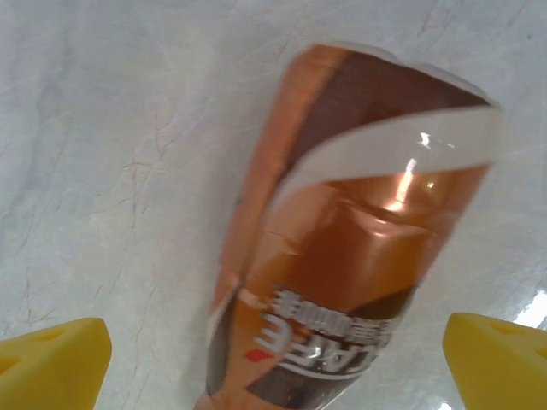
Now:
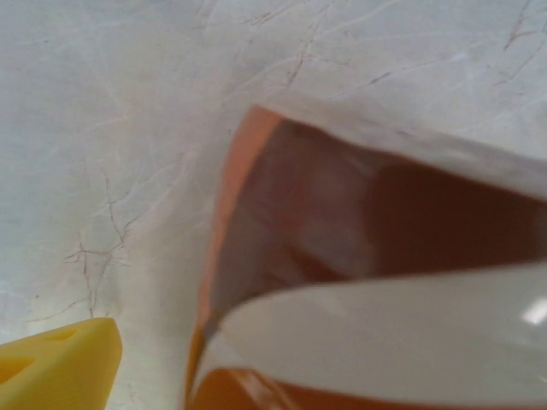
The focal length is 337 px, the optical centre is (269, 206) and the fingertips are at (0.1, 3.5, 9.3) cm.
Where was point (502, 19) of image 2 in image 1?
[416, 16]
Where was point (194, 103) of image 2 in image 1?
[218, 65]
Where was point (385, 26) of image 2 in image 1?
[342, 19]
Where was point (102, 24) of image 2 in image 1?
[165, 12]
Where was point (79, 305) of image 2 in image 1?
[126, 202]
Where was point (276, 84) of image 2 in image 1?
[272, 54]
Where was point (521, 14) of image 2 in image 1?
[428, 14]
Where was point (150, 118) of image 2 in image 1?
[189, 73]
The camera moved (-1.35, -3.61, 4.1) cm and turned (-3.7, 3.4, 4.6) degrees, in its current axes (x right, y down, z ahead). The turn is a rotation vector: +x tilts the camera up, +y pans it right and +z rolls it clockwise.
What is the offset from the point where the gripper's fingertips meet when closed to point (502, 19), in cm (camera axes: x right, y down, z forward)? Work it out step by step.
Match in image 1: (416, 16)
Lens distortion: small
Corrected for the turn = (416, 16) rotated by (3.7, -3.4, -4.6) degrees = (381, -20)
Disparity in x = 381 − 502 = -121 px
Pixels from centre = 381 − 269 = 112 px
Depth = (focal length × move right − pixels from centre × move ahead) ÷ disparity = (337 × (-1.35) − 112 × 4.1) ÷ (-121) = (-454.95 − 459.2) ÷ (-121) = -914.15 ÷ (-121) = 7.6 cm
Right of the camera = (x − centre x) × depth ÷ focal length = (502 − 269) × 7.6 ÷ 337 = 5.3 cm
Down from the camera = (y − centre y) × depth ÷ focal length = (19 − 206) × 7.6 ÷ 337 = -4.2 cm
From the fingertips = (right, down, depth) − fingertips = (5.3, -4.2, 7.6) − (0.1, 3.5, 9.3) = (5.2, -7.7, -1.7) cm
Is that point where the fingertips would close? no
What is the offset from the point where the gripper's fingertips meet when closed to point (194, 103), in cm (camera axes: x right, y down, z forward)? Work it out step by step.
Match in image 1: (218, 65)
Lens distortion: small
Corrected for the turn = (218, 65) rotated by (3.7, -3.4, -4.6) degrees = (183, 42)
Disparity in y = 42 − 103 = -61 px
Pixels from centre = 42 − 206 = -164 px
Depth = (focal length × move down − pixels from centre × move ahead) ÷ disparity = (337 × (-3.61) − (-164) × 4.1) ÷ (-61) = (-1216.57 − (-672.4)) ÷ (-61) = -544.17 ÷ (-61) = 8.9 cm
Right of the camera = (x − centre x) × depth ÷ focal length = (194 − 269) × 8.9 ÷ 337 = -2.0 cm
Down from the camera = (y − centre y) × depth ÷ focal length = (103 − 206) × 8.9 ÷ 337 = -2.7 cm
From the fingertips = (right, down, depth) − fingertips = (-2.0, -2.7, 8.9) − (0.1, 3.5, 9.3) = (-2.1, -6.2, -0.4) cm
Is that point where the fingertips would close? no
